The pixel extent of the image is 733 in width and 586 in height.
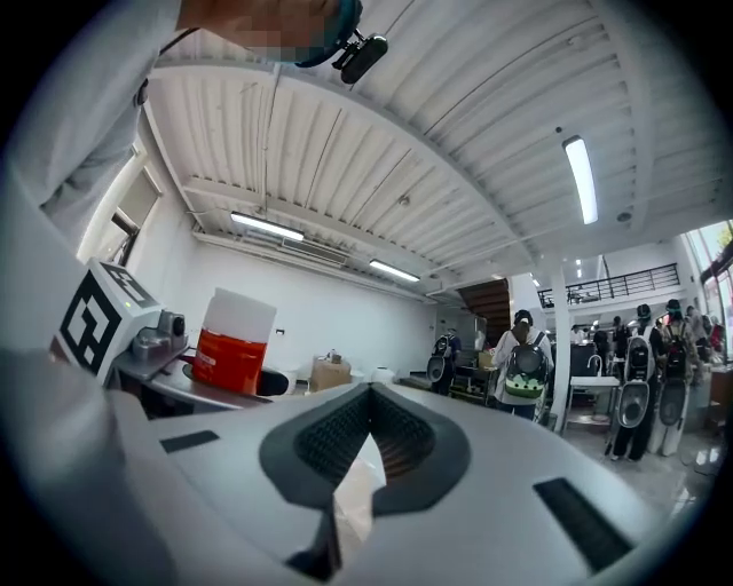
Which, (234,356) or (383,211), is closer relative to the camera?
(234,356)

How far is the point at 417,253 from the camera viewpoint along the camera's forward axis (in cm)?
333.1

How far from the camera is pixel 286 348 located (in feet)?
11.202

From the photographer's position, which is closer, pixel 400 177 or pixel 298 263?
pixel 400 177

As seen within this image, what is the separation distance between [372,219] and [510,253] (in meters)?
2.618

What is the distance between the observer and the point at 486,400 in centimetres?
233.8

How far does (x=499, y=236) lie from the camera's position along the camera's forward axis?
2.308 metres

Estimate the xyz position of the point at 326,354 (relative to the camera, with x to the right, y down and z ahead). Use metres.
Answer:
(-1.019, 1.345, 3.817)

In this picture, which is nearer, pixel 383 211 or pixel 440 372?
pixel 383 211

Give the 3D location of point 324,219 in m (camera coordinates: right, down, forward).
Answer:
(-0.724, -1.218, 2.516)

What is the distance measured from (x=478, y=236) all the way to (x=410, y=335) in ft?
11.411

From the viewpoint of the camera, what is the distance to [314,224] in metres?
2.462

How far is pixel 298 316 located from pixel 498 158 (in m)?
4.201

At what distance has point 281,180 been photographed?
1881mm

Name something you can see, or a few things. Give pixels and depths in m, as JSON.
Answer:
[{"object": "bottle", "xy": [234, 342], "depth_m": 0.112}, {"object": "ribbed white ceiling", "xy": [378, 149], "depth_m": 1.421}]

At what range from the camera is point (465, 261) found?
3.297 metres

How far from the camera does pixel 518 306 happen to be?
288.1 centimetres

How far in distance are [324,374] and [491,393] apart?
10.612 feet
